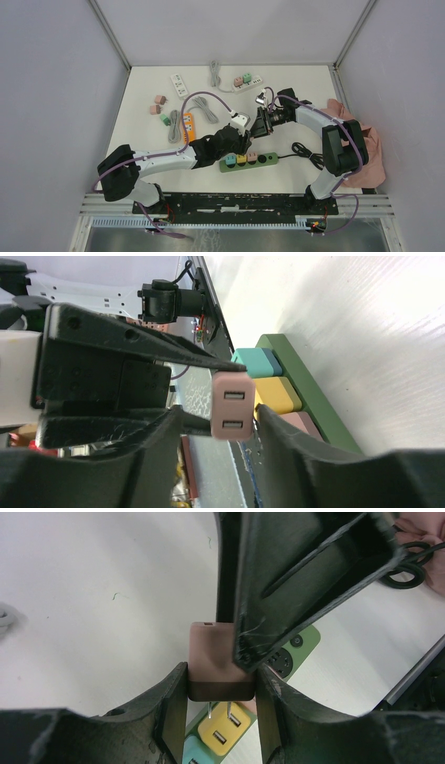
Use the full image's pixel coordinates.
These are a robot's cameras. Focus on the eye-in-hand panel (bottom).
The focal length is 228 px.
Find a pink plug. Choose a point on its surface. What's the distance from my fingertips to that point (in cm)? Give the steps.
Where the fingertips would meet: at (223, 667), depth: about 14.9 cm
Pink plug: at (212, 662), depth: about 12.8 cm
Ahead = object depth - fingertip depth = 12.8 - 14.9 = -2.1 cm
Right of the fingertips: about -0.6 cm
Down from the fingertips: about -0.5 cm
Distance = sqrt(ahead^2 + right^2 + down^2) = sqrt((-2.1)^2 + (-0.6)^2 + (-0.5)^2) = 2.2 cm
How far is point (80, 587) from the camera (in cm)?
25.3
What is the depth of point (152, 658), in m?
0.256
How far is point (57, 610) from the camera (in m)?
0.244
